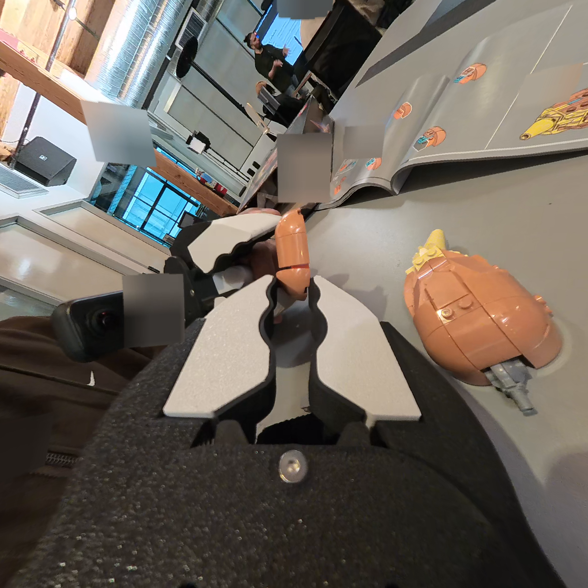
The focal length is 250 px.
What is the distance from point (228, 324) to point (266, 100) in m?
4.18

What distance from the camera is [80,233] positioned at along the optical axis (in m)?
2.99

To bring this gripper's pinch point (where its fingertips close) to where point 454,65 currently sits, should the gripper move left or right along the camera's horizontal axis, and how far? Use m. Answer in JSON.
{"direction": "right", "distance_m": 0.182}

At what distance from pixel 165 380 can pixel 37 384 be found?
316 mm

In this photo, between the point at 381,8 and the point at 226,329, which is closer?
the point at 226,329

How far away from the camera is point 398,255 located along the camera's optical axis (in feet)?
0.66

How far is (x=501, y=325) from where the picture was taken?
0.10m

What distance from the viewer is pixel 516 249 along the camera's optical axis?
0.438 ft

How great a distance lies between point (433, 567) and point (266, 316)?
7.5cm

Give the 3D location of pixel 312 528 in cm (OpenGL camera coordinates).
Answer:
(0.3, -4.0, -4.2)

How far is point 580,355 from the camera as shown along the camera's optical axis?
0.315ft

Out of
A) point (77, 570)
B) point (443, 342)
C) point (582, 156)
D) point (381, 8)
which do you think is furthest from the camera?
point (381, 8)

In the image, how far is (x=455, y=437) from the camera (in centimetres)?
6.0

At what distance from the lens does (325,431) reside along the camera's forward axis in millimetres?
169

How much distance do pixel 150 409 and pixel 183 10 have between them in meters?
6.06

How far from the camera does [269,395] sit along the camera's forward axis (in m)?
0.07

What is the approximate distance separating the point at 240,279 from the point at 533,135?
21.8cm

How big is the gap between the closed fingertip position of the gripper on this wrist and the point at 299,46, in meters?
6.38

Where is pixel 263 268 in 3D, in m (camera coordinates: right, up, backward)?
(-0.028, 0.024, -0.226)

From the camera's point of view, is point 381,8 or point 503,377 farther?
point 381,8

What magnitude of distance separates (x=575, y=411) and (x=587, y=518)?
32mm

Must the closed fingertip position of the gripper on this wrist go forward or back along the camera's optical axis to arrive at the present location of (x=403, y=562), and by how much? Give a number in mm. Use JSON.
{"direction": "back", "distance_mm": 105}

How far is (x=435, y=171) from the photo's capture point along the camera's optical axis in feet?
0.71

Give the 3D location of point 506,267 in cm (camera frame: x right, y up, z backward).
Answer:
(11.4, 1.4, -13.3)

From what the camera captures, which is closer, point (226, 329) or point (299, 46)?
point (226, 329)

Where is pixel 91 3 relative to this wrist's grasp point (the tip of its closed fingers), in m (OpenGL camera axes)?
(-2.703, 3.873, -3.152)

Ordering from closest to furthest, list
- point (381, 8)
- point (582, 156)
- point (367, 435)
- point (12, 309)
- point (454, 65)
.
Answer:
point (367, 435) → point (582, 156) → point (454, 65) → point (381, 8) → point (12, 309)
